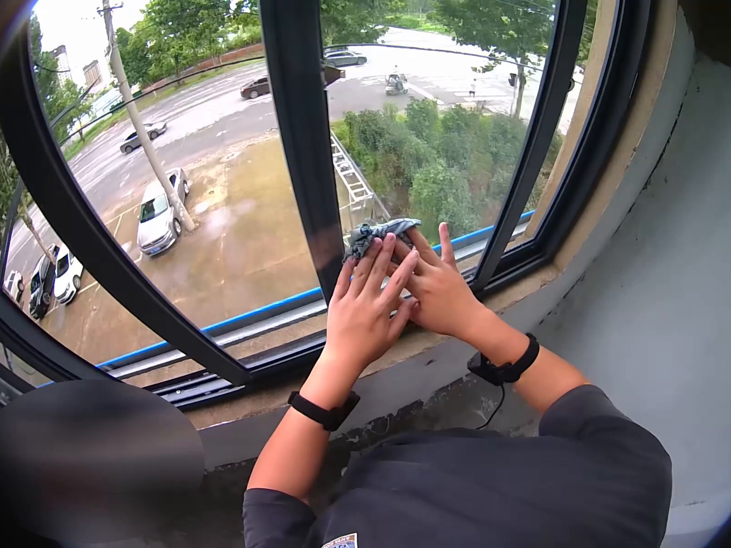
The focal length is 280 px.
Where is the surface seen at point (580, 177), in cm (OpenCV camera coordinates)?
(50.0, -22.1, 49.0)

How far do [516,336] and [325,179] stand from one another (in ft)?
1.077

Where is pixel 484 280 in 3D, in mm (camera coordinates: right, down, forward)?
(282, 17, 631)

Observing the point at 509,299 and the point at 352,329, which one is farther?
the point at 509,299

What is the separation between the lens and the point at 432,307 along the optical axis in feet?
1.205

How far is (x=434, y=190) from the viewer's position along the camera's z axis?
5.050 m

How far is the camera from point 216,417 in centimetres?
53.4

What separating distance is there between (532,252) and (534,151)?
1.478 ft

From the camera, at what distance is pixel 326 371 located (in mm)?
348

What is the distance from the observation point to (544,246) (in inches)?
26.94

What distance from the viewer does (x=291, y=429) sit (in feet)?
1.037

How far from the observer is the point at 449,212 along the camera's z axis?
487.5 cm

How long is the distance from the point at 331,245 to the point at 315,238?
3.0 centimetres

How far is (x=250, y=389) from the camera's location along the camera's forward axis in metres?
0.574

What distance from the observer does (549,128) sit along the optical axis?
0.306 meters

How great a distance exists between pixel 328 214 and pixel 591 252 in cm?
116.0

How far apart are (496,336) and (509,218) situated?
0.739ft

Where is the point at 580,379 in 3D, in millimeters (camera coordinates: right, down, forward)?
(332, 172, 324)

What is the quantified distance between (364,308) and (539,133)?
35.1 cm
